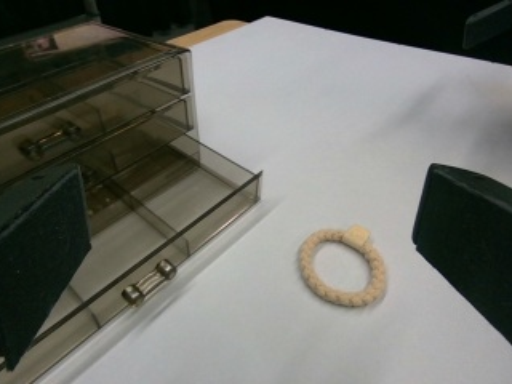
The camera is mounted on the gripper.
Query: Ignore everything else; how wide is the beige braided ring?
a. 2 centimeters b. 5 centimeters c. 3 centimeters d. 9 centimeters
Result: b.
